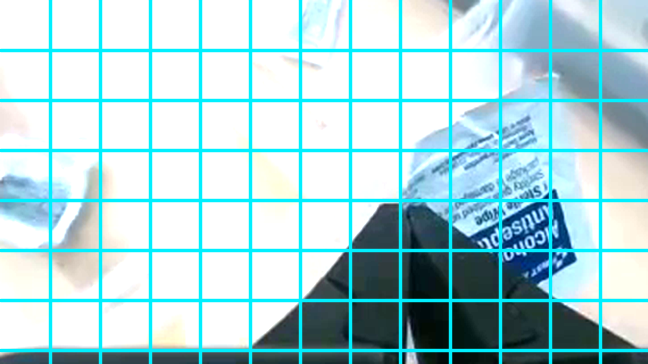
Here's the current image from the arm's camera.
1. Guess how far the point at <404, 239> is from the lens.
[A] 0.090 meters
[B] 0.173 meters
[A] 0.090 meters
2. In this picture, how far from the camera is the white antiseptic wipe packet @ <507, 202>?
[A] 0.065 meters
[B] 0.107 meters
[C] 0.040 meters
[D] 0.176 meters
[B] 0.107 meters
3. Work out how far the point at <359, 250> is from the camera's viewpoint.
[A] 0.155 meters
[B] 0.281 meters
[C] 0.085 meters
[C] 0.085 meters
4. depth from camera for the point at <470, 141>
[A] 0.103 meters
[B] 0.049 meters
[A] 0.103 meters
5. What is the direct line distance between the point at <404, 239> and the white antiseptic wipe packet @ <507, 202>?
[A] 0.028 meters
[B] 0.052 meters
[A] 0.028 meters
